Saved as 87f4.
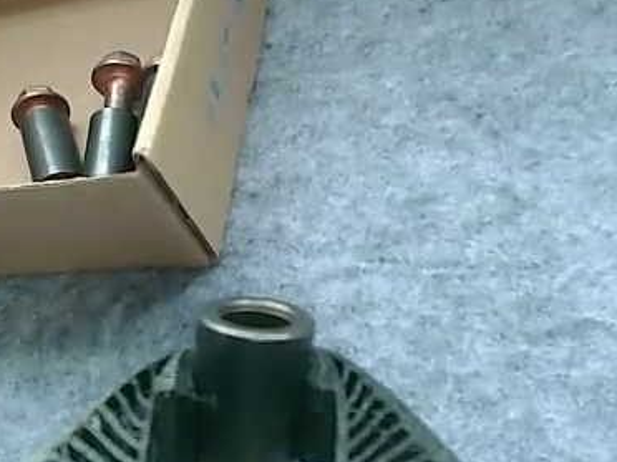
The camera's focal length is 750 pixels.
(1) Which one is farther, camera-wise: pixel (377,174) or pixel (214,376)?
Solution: pixel (377,174)
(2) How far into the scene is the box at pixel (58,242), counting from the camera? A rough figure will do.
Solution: 225 mm
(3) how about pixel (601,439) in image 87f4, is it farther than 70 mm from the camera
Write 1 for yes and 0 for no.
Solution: 1
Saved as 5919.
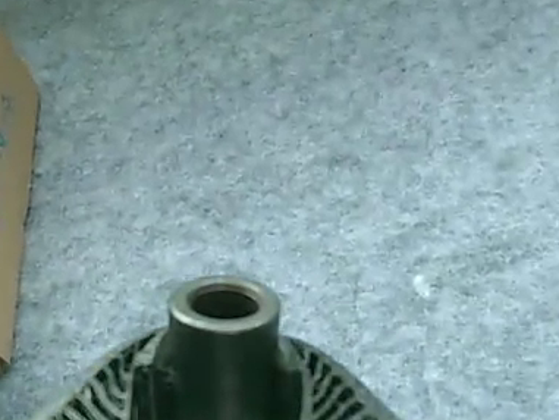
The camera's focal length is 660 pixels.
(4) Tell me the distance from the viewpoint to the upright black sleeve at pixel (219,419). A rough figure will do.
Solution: 111 mm
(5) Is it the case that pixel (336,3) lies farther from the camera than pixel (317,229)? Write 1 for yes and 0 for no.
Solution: 1
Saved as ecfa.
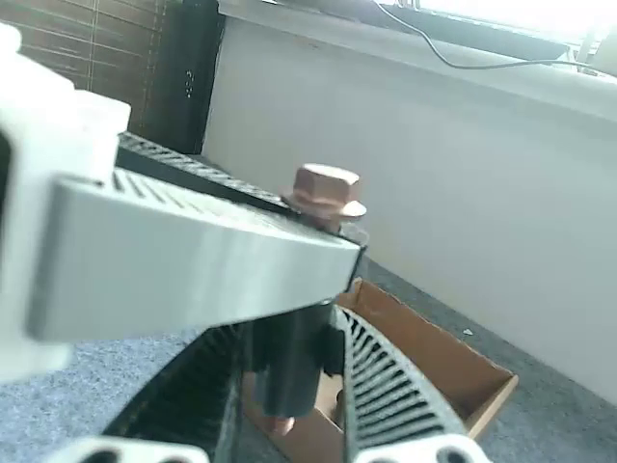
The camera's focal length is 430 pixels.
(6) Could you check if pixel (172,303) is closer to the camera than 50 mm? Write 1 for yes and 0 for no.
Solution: 0
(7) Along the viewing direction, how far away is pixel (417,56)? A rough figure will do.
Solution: 461 mm
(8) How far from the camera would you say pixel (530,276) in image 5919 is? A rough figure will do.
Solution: 212 mm
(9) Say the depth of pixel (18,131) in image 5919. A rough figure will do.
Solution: 288 mm
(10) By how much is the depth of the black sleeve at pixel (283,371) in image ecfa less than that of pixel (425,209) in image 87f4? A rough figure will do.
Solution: 104 mm
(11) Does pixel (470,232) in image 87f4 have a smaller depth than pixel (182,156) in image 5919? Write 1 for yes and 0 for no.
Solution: 1
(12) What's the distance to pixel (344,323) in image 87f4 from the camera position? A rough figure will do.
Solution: 206 mm
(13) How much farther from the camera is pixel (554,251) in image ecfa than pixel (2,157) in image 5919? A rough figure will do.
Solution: 162 mm
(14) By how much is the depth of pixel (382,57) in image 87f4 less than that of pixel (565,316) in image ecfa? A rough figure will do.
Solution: 173 mm
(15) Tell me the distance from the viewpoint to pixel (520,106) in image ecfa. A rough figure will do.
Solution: 428 mm
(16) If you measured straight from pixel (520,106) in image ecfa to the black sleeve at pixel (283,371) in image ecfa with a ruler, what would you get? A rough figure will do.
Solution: 409 mm
